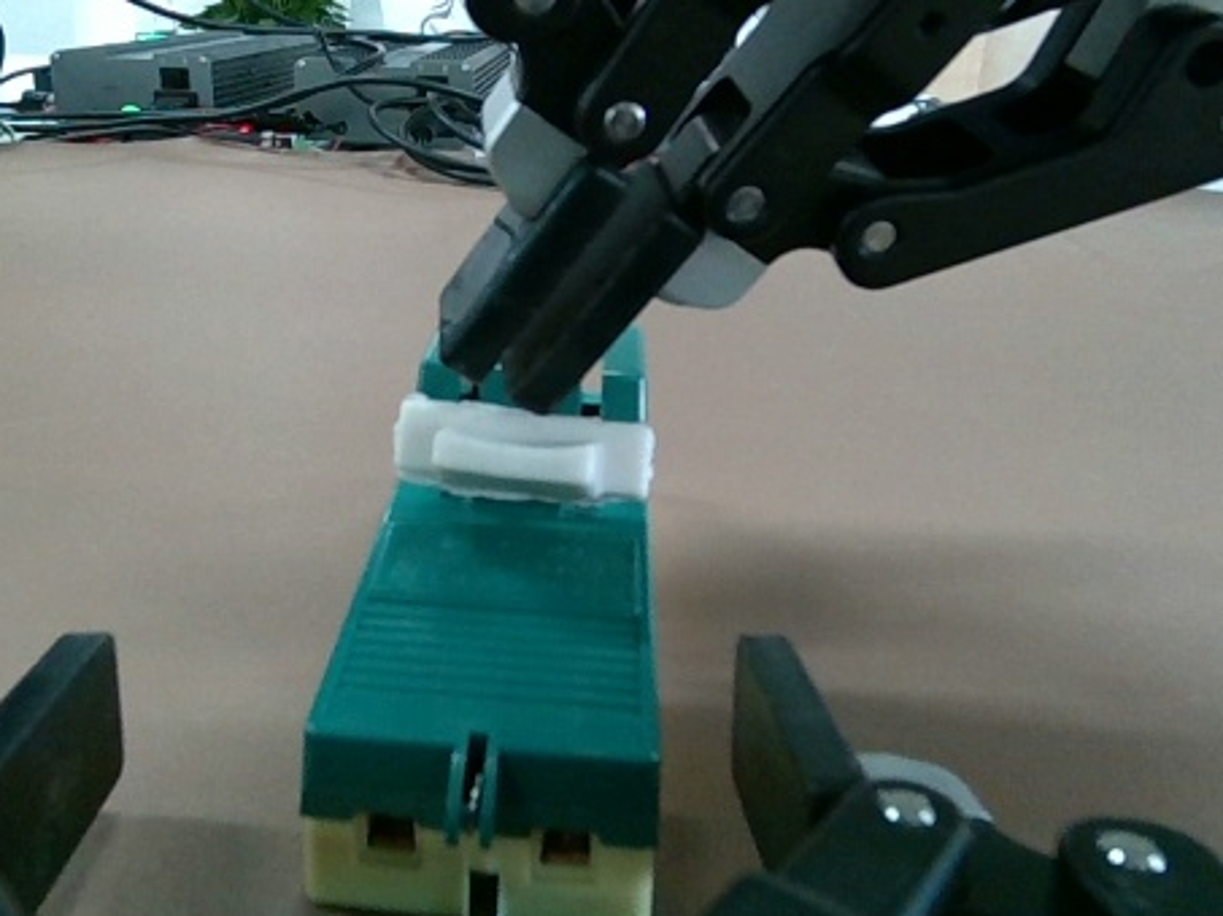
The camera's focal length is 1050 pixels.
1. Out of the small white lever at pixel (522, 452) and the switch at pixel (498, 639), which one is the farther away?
The small white lever.
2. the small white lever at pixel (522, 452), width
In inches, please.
About 0.5 in.
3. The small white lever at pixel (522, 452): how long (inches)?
About 1.6 in.
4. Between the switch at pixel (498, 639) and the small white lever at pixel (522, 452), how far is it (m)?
About 0.031 m.
